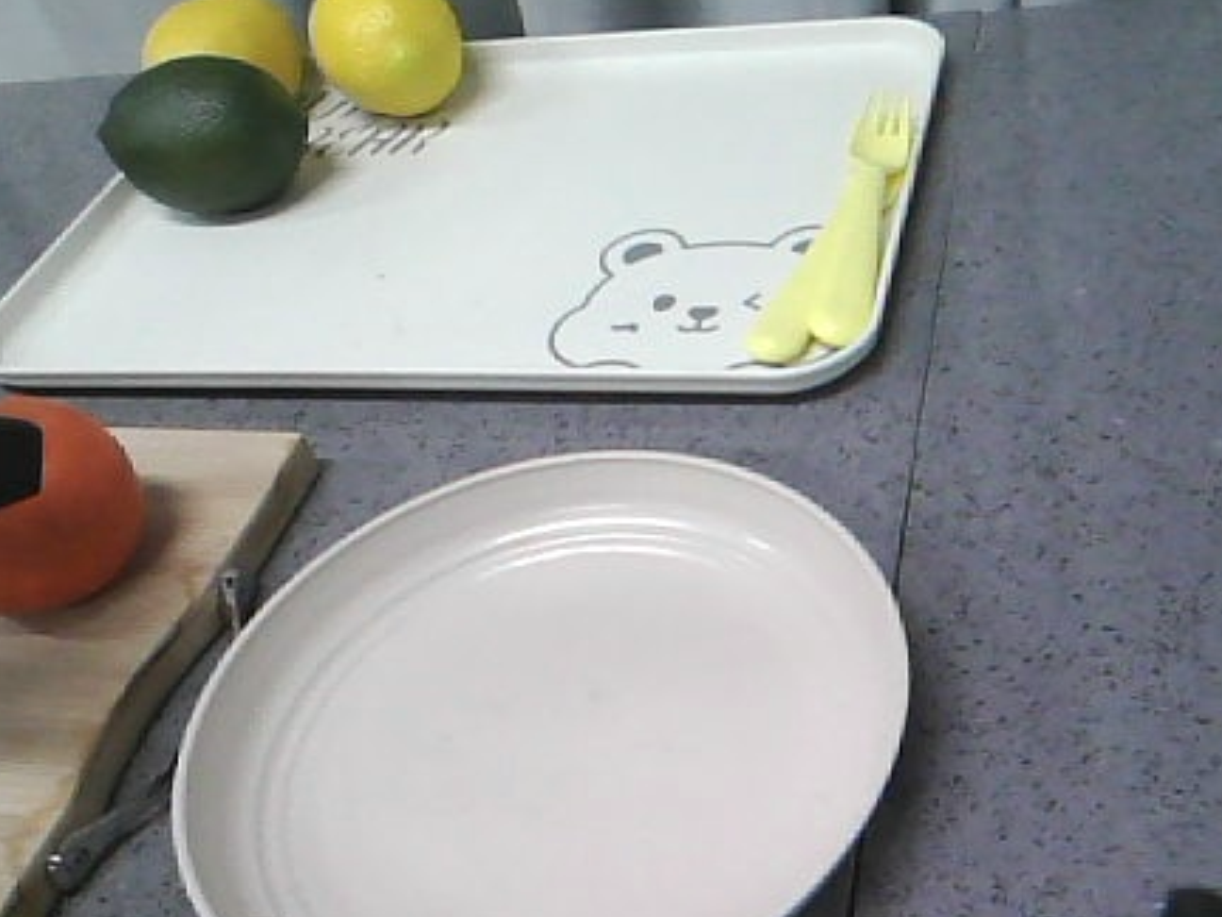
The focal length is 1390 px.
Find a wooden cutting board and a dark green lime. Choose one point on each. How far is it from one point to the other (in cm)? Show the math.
Wooden cutting board: at (4, 725), depth ≈ 41.4 cm
Dark green lime: at (205, 131), depth ≈ 59.2 cm
Gap in the image plane ≈ 23.8 cm
Depth gap = 59.2 - 41.4 = 17.8 cm
Distance = √(gap in the image plane² + depth gap²) = √(23.8² + 17.8²) = 29.7 cm
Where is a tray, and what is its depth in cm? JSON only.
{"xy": [493, 239], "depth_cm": 58.6}
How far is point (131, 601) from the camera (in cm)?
44.4
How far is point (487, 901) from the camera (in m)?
0.359
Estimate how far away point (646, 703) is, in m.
0.396
